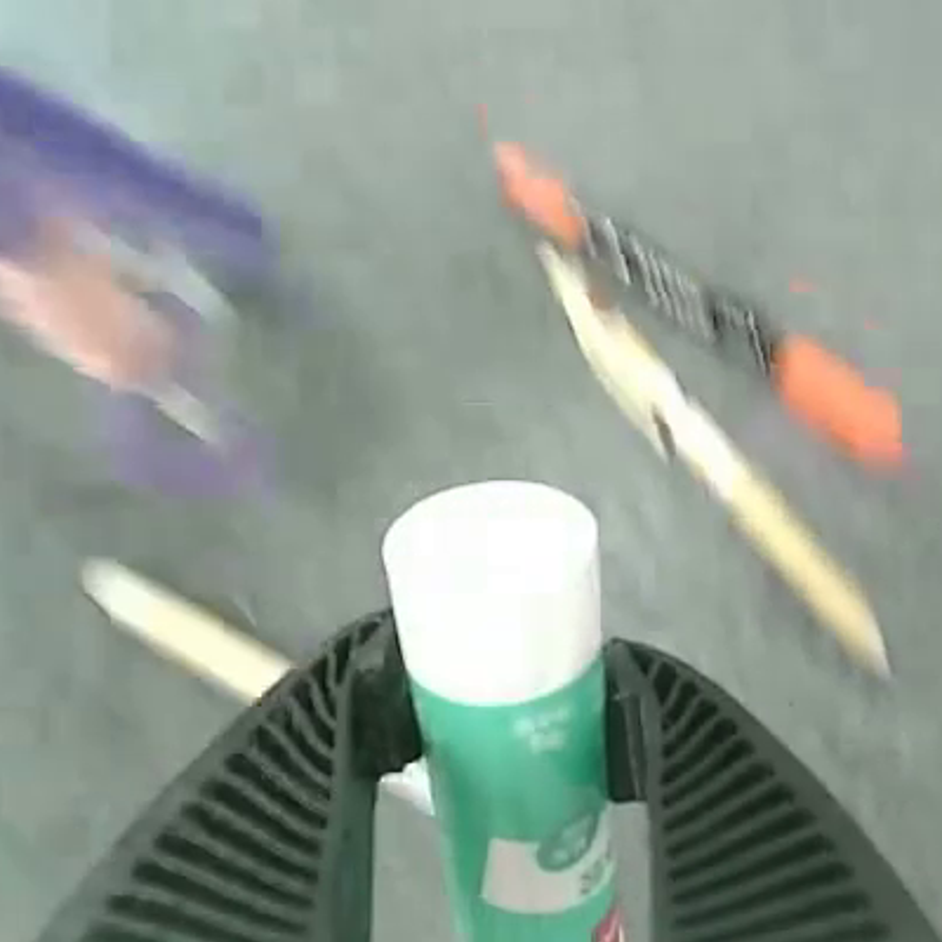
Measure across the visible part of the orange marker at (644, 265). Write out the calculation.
Actual span: about 15.3 cm
Edges: (494, 160), (901, 445)
Span in pixels = sqrt((901 - 494)^2 + (445 - 160)^2) = 497 px
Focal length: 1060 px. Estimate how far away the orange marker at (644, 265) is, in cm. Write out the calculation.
Depth = focal length * actual span / span in pixels = 1060 * 15.3 / 497 = 32.6 cm
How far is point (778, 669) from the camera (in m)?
0.306
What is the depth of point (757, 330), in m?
0.326
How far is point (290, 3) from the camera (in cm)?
32.9
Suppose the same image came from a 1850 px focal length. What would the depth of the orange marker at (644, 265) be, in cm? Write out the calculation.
Depth = focal length * actual span / span in pixels = 1850 * 15.3 / 497 = 57.0 cm
